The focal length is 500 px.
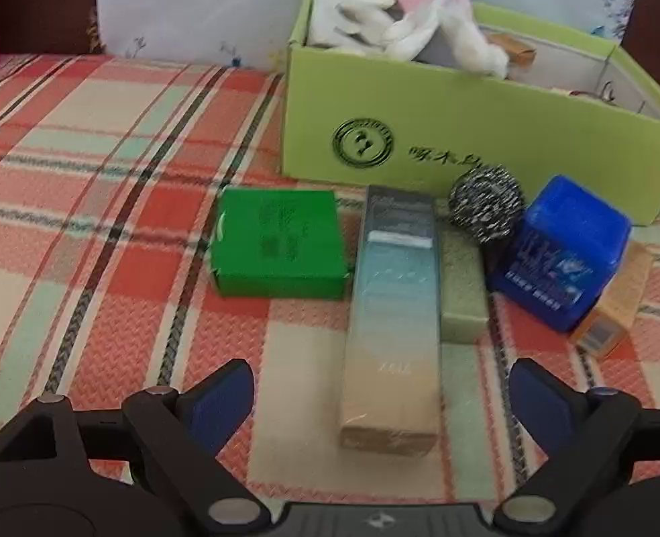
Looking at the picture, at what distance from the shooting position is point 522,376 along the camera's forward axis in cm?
12.8

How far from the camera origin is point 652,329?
0.842ft

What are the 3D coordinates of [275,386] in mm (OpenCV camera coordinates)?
(-24, 50, 209)

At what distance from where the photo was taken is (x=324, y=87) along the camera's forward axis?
0.830 feet

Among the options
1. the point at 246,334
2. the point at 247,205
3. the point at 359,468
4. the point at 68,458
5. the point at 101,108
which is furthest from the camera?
the point at 101,108

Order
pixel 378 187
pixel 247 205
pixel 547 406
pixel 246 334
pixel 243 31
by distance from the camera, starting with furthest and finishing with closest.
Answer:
pixel 243 31 > pixel 378 187 > pixel 247 205 > pixel 246 334 > pixel 547 406

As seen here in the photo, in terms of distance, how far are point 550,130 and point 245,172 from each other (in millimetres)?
186

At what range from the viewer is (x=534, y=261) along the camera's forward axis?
0.766 ft

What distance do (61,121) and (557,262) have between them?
1.115ft

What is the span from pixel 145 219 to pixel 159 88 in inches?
6.13

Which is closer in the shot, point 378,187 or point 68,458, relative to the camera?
point 68,458

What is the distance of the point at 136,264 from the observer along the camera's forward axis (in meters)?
0.243

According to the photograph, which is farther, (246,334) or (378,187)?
(378,187)

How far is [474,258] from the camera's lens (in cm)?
24.4

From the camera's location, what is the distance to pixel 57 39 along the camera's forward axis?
1.320ft

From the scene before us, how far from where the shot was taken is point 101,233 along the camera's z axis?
0.253 meters

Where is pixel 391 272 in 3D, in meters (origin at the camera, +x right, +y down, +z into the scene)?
(0.029, 0.002, 0.233)

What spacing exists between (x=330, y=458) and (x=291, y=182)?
0.556ft

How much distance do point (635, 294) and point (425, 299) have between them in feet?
0.397

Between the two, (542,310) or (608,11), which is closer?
(542,310)

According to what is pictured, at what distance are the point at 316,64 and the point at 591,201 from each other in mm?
163

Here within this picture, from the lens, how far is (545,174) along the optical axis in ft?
0.947

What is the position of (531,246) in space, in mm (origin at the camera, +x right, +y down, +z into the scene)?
(98, -10, 230)
